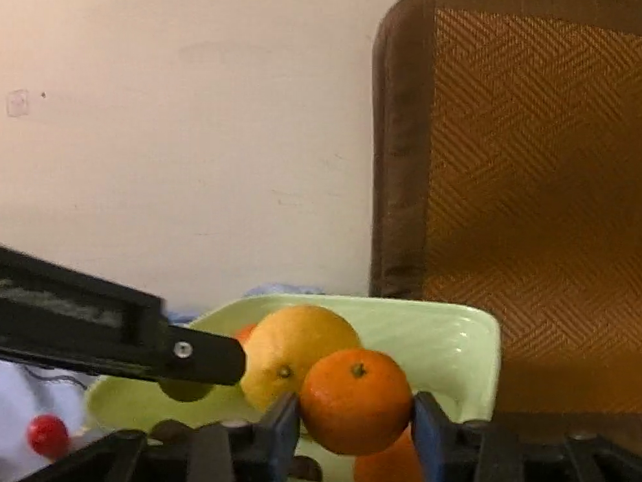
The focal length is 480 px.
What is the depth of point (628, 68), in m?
0.257
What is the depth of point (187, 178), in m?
0.361
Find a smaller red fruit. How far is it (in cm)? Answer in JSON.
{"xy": [46, 433], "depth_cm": 21.4}
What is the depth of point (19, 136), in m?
0.367
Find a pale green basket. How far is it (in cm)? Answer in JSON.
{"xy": [449, 348], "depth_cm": 27.2}
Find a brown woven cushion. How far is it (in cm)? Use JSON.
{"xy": [589, 170], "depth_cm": 28.9}
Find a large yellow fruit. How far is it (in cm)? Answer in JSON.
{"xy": [291, 339], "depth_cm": 22.9}
